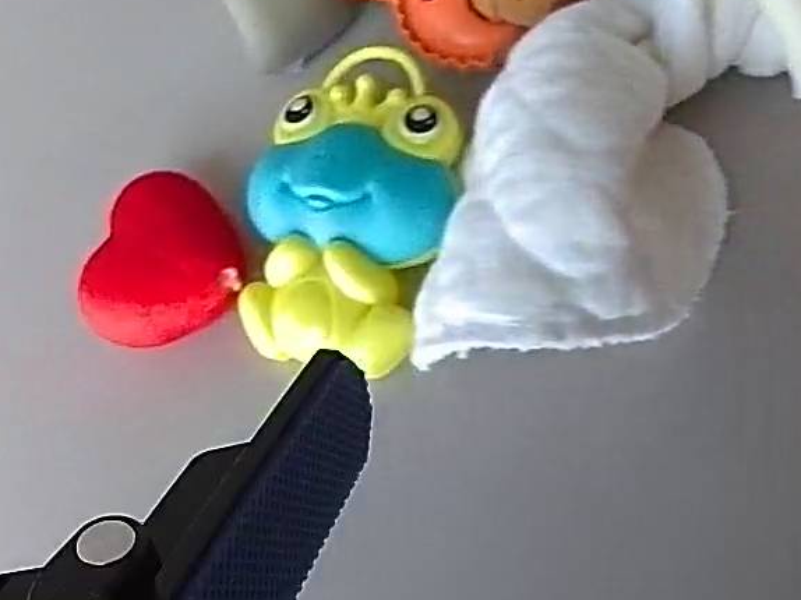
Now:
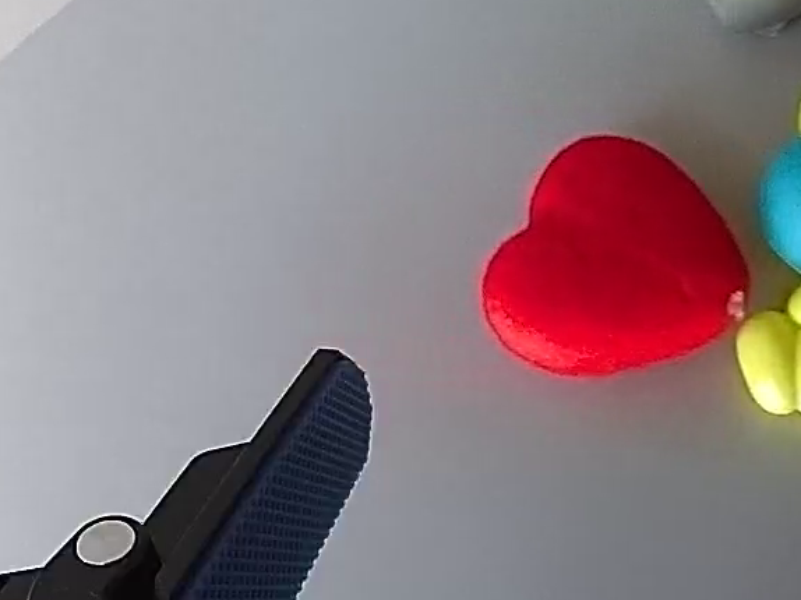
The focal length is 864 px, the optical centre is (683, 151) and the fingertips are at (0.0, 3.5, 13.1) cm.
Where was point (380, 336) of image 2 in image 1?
[30, 344]
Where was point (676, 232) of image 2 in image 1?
[187, 232]
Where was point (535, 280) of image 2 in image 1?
[108, 284]
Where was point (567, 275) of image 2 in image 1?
[127, 277]
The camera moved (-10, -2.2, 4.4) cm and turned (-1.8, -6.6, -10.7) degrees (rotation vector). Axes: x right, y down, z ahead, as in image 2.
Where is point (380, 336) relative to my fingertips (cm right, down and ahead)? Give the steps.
Match in image 1: (30, 344)
Lens distortion: too large to triangulate
Depth ≈ 16.5 cm
Right of the camera ≈ -6.2 cm
Down from the camera ≈ 3.8 cm
Offset = (right, down, depth) − fingertips = (-6.2, 3.8, 16.5) − (0.0, 3.5, 13.1) = (-6.2, 0.3, 3.4) cm
Between the fingers? no
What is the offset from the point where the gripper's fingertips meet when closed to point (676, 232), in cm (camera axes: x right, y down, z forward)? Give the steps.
Match in image 1: (187, 232)
Lens distortion: too large to triangulate
Depth ≈ 15.4 cm
Right of the camera = (x − centre x) × depth / focal length = (676 − 683) × 15.4 / 864 = -0.1 cm
Down from the camera = (y − centre y) × depth / focal length = (232 − 151) × 15.4 / 864 = 1.4 cm
Offset = (right, down, depth) − fingertips = (-0.1, 1.4, 15.4) − (0.0, 3.5, 13.1) = (-0.1, -2.1, 2.3) cm
Between the fingers? no
